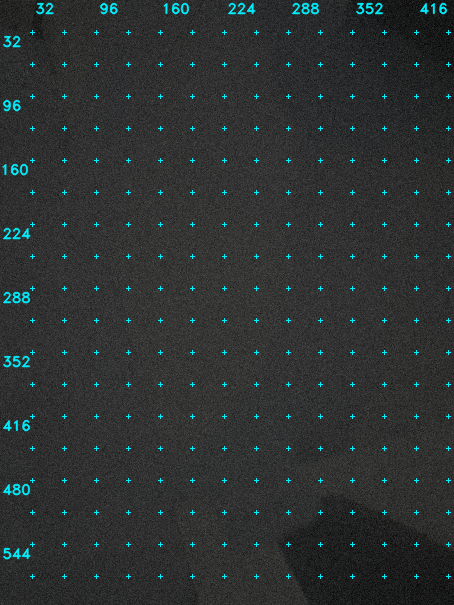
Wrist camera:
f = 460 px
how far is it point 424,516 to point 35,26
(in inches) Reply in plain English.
About 42.5 inches, straight-line.
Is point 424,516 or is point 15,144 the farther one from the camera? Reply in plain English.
It would be point 15,144.
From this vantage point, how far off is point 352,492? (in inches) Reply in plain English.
Estimated at 9.7 inches.
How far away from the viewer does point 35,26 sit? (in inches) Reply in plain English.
Close to 37.3 inches.
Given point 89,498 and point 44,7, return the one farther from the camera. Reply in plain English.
Point 44,7 lies farther out.
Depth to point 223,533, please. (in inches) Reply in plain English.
13.6 inches.
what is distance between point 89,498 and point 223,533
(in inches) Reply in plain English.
Somewhere around 4.8 inches.
